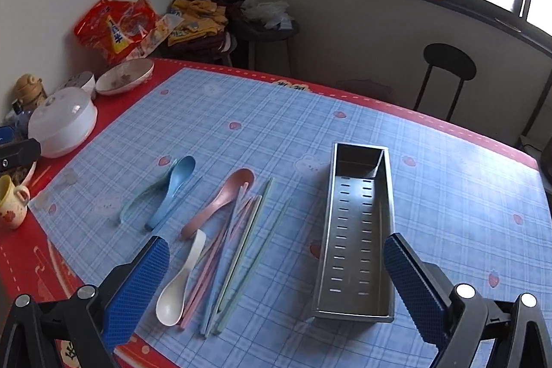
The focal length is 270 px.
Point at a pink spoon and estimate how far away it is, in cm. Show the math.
Position in the image: (227, 196)
Endpoints: (182, 228), (252, 172)
Size in the image = √((252 − 182)² + (228 − 172)²) = 90 px
Physical size ≈ 13.9 cm
Distance from the camera = focal length × physical size / size in the image = 270 × 13.9 / 90 = 41.7 cm
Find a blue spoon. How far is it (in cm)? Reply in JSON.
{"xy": [184, 168], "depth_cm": 43.7}
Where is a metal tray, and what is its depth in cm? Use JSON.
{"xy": [353, 288], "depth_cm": 30.2}
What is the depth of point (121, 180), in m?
0.44
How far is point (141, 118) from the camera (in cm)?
57.7
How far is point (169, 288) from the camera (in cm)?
29.0
